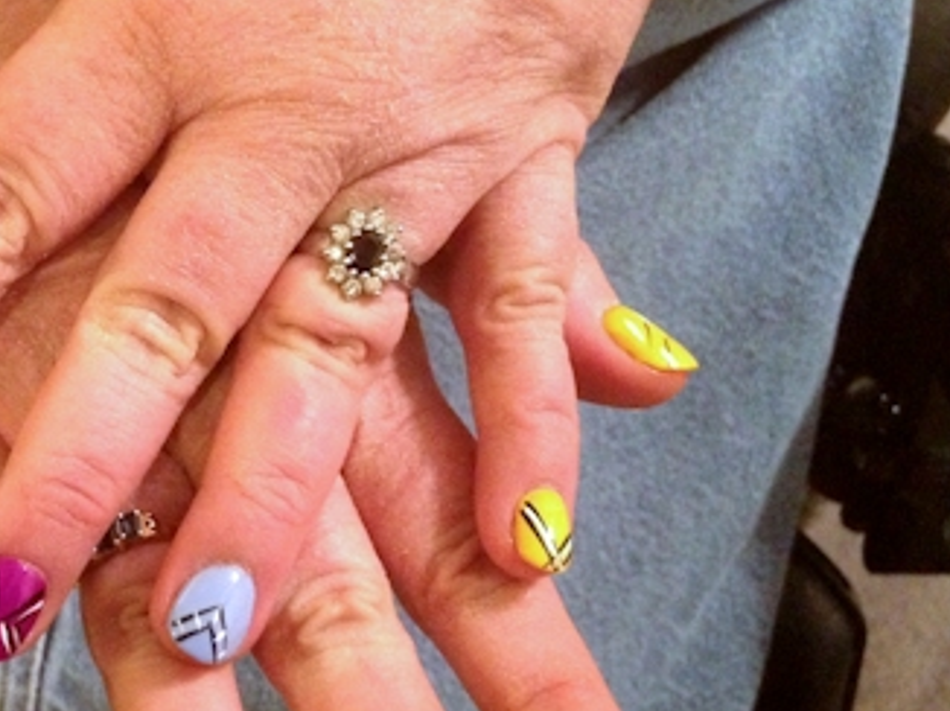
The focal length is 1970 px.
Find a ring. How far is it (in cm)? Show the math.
Location: (365, 254)
Opposite edges: (339, 222), (406, 289)
Size in the image = √((406 - 339)² + (289 - 222)²) = 95 px
True size ≈ 1.5 cm
Distance from the camera = focal length · true size / size in the image = 1970 · 1.5 / 95 = 31.1 cm
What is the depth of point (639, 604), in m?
0.400
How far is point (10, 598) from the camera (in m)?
0.291
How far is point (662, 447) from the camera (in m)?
0.403
